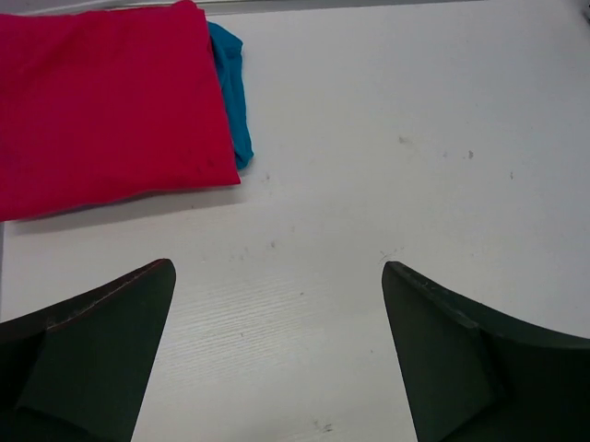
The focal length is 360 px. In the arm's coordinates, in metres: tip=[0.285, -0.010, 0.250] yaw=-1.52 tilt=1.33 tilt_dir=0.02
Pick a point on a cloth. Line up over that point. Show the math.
Cloth: pixel (226, 43)
Spot straight below the gripper: (259, 343)
Error right in the image ≈ -0.058 m
Error up in the image ≈ 0.359 m
Image right, in the arm's axes = (cos(yaw), sin(yaw)) = (cos(-1.52), sin(-1.52)) = (0.051, -0.999)
Image up, in the arm's axes = (-sin(yaw), cos(yaw)) = (0.999, 0.051)
Move = error right * image right + error up * image up = -0.058 * (0.051, -0.999) + 0.359 * (0.999, 0.051) = (0.356, 0.076) m
Target = tip + move = (0.285, -0.010) + (0.356, 0.076) = (0.641, 0.066) m
Distance to move = sqrt(0.356^2 + 0.076^2) = 0.364 m
Lined up before moving (within 0.02 m)? 0.364 >= 0.02, so no
